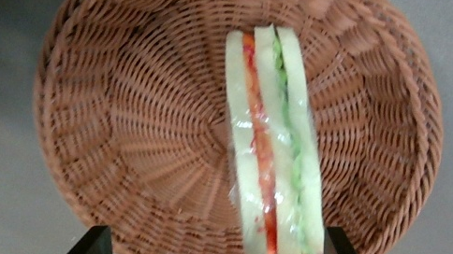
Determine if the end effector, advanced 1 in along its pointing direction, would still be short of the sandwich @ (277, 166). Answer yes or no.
Yes
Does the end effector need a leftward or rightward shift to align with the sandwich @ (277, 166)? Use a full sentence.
In this image, the sandwich @ (277, 166) sits on the gripper's right.
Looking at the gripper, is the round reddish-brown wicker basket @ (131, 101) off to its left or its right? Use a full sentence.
The round reddish-brown wicker basket @ (131, 101) is positioned to the gripper's left.
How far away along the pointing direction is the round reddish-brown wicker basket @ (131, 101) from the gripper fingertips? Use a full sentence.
Moving straight along its axis, the tool tip reaches the level of the round reddish-brown wicker basket @ (131, 101) after 5.7 in.
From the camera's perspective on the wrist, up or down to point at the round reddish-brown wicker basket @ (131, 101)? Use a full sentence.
To be aimed dead at the round reddish-brown wicker basket @ (131, 101), I should move in my camera view up.
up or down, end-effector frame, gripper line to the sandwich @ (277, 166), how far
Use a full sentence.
Aligning the fingers with the sandwich @ (277, 166), as seen in the wrist camera, takes a vertical move of 0.6 in up.
